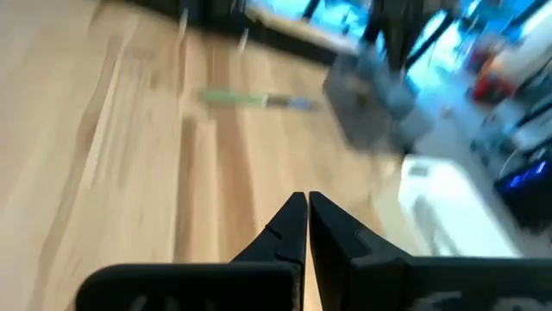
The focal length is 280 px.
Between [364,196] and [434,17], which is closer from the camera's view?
[434,17]

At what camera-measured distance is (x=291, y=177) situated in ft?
1.254

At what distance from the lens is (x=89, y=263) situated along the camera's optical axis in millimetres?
228

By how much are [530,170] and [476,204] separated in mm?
2620

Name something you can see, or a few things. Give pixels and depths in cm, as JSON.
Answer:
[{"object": "green knife", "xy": [250, 100], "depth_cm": 43.9}]

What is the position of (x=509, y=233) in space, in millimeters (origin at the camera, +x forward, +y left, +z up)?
(2164, -1779, -610)

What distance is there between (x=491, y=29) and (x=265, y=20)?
16.241ft

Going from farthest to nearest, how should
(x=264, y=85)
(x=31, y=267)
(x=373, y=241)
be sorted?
(x=264, y=85), (x=31, y=267), (x=373, y=241)

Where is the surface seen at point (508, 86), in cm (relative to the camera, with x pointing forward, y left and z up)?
(353.0, -289.1, 88.1)

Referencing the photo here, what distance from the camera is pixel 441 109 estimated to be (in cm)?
303.8

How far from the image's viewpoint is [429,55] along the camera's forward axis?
374.2cm

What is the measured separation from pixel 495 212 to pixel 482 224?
238.4 centimetres

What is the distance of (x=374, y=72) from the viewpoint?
1.915ft

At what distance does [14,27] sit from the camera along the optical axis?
329 millimetres

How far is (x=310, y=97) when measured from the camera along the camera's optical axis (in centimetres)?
51.9

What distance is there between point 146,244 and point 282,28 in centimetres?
50.5

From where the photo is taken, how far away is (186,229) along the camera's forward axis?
279mm
